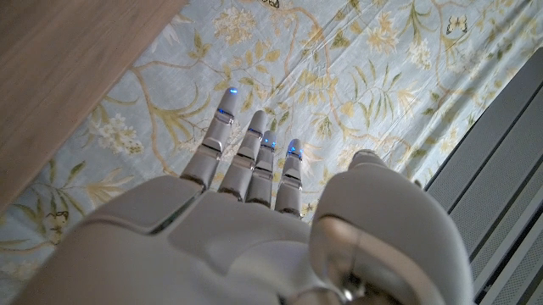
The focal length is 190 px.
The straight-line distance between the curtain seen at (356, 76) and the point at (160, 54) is forty-seven centimetres.
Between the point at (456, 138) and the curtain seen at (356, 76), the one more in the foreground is the curtain seen at (356, 76).
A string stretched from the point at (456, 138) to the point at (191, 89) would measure eighty-three centimetres.
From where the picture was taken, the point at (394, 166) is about fifty-nine centimetres away.
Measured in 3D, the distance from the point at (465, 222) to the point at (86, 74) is one hundred sixty-four centimetres.
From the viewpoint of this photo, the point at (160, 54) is thirty-nine centimetres away.
